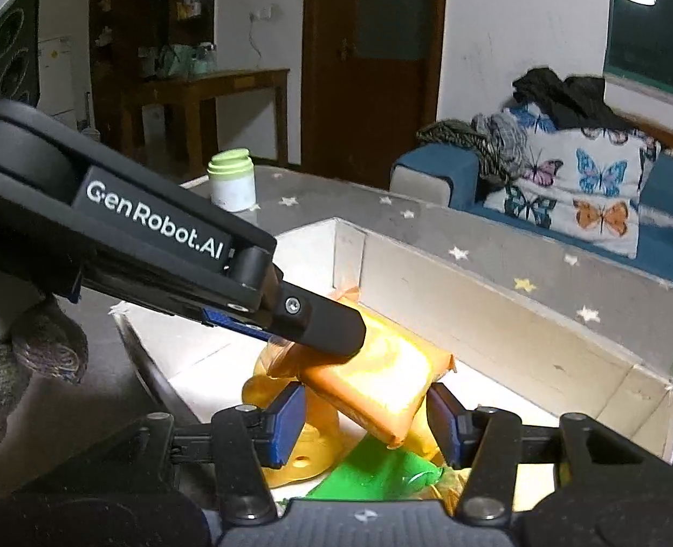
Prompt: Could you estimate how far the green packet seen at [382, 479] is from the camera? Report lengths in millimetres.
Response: Roughly 159 mm

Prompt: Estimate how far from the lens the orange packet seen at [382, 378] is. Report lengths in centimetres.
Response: Roughly 12.5 cm

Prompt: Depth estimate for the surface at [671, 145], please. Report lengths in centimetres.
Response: Roughly 131.0 cm

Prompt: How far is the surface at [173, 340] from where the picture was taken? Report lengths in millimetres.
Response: Roughly 239 mm

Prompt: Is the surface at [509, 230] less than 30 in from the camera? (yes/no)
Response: Yes

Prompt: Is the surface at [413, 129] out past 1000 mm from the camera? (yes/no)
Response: Yes

